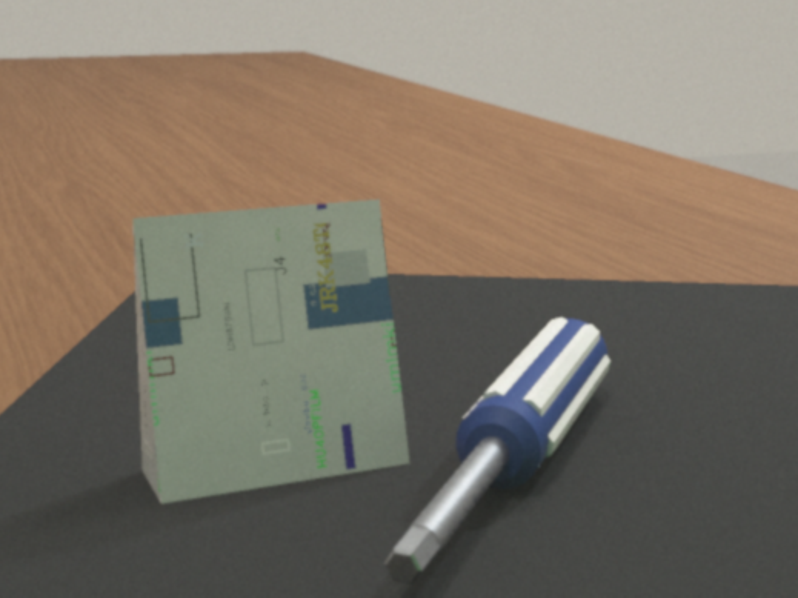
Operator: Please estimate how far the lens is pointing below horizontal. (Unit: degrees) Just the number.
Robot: 16
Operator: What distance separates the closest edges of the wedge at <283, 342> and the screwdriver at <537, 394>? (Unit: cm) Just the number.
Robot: 1.4
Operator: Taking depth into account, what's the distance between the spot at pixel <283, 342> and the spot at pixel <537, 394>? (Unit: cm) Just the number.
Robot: 5.7
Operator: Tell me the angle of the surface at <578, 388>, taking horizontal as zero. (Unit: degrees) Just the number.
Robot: 67
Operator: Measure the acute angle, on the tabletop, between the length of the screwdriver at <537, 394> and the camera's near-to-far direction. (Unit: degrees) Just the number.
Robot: 21
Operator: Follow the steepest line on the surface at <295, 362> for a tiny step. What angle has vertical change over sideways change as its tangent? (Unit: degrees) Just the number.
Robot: 72
